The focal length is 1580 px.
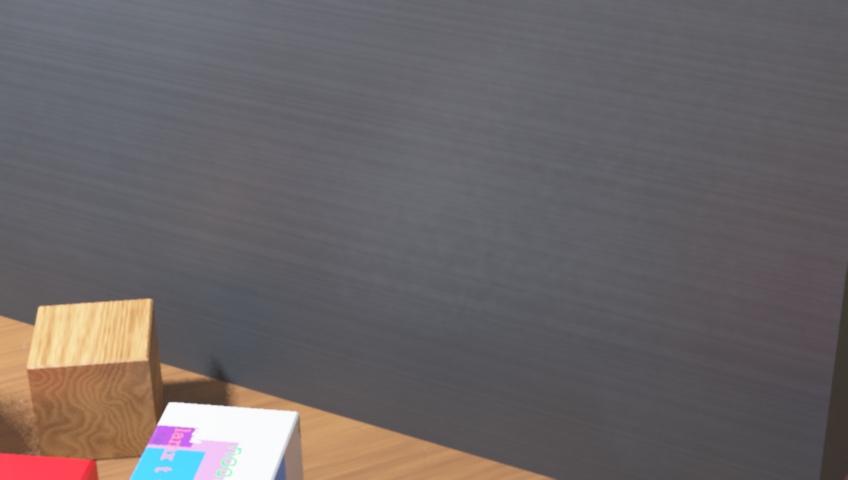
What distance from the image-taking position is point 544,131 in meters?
0.486

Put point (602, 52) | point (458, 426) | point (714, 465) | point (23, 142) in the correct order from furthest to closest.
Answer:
point (23, 142), point (458, 426), point (714, 465), point (602, 52)

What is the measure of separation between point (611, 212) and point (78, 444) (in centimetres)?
20.8

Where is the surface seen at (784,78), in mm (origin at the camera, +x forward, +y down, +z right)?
(442, -45, 101)

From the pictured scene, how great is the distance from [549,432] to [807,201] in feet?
0.432

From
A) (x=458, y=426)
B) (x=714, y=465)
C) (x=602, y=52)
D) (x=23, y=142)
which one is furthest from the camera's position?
(x=23, y=142)

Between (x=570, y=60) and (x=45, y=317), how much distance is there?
0.219 metres

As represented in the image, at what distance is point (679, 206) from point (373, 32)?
11.1cm

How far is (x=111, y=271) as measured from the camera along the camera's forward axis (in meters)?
0.605

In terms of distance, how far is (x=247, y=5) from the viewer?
51.9 cm

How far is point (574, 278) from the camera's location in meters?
0.505

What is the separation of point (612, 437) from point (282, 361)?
0.426 ft

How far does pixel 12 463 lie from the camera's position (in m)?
0.526

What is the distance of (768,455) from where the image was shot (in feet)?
1.640

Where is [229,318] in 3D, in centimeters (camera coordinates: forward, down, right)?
(58.6, 2.9, -7.2)

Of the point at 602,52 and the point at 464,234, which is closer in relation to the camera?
the point at 602,52

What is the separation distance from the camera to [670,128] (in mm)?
466

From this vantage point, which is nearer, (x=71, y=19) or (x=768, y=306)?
(x=768, y=306)

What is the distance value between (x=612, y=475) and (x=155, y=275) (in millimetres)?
188

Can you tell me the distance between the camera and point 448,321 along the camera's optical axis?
537mm

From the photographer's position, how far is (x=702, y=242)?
47.7 centimetres

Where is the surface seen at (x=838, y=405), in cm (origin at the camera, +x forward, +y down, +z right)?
(49.8, 5.2, 13.1)
